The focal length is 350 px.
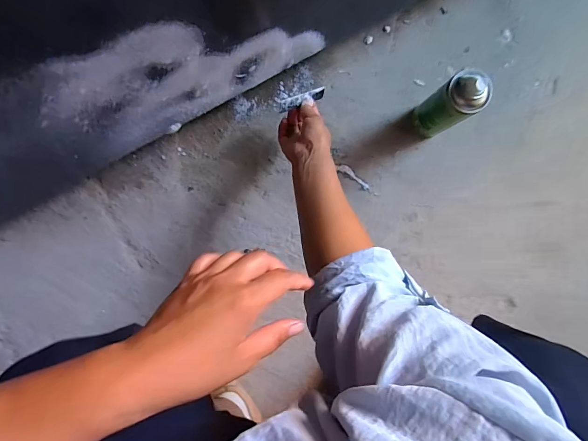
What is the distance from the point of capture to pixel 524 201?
659mm

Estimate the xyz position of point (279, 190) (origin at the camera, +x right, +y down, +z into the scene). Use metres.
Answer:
(-0.026, -0.056, 0.640)

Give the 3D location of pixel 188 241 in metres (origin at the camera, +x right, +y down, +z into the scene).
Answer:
(-0.189, 0.037, 0.630)

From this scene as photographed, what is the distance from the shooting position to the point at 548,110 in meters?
0.64

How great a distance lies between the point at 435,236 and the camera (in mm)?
652

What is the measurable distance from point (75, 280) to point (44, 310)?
0.248 ft

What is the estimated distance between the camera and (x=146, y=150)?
2.042 ft

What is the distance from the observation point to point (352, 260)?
1.228ft

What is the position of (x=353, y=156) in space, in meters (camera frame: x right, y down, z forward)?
(0.111, -0.120, 0.640)

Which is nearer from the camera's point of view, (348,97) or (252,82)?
(252,82)

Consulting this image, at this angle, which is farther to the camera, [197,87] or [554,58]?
[554,58]

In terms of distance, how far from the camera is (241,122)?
631 mm

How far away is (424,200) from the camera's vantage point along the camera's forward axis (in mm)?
642

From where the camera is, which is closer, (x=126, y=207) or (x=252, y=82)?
(x=252, y=82)

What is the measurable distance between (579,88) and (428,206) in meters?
0.36

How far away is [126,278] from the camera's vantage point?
625mm

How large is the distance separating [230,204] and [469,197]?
0.45m

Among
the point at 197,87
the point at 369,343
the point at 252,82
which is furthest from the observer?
the point at 252,82

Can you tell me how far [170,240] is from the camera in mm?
628

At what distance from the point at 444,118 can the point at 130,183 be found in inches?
21.56

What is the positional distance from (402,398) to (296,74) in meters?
0.57

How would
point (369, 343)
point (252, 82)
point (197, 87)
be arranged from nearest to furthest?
point (369, 343)
point (197, 87)
point (252, 82)

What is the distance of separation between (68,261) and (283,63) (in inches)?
20.02
